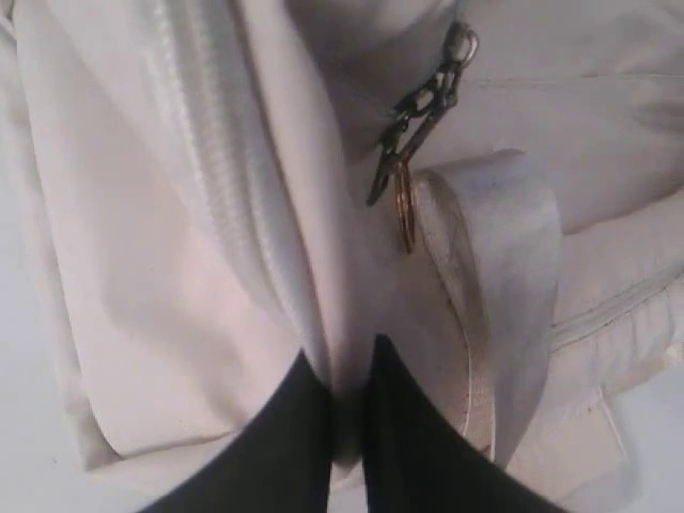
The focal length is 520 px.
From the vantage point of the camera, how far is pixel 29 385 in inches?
8.28

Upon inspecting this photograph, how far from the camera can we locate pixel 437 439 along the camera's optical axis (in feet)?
0.247

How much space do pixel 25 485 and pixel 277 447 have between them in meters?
0.184

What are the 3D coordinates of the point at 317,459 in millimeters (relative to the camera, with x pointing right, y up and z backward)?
(-3, -30, -71)

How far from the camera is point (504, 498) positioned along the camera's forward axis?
2.42 inches

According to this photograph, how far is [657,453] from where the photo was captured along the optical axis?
326mm

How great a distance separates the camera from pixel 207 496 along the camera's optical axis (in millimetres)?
61

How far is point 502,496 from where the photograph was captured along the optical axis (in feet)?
0.203

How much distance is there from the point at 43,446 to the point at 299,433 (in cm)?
17.9

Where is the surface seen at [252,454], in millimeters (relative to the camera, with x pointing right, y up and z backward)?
(-12, -30, -71)

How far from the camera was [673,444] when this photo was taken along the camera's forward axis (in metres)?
0.332

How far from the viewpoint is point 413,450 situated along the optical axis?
0.073 m

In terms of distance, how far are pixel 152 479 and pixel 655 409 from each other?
0.984 feet

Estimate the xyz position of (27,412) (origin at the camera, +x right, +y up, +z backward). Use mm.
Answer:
(-122, -70, -208)

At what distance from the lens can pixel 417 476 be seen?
0.220ft
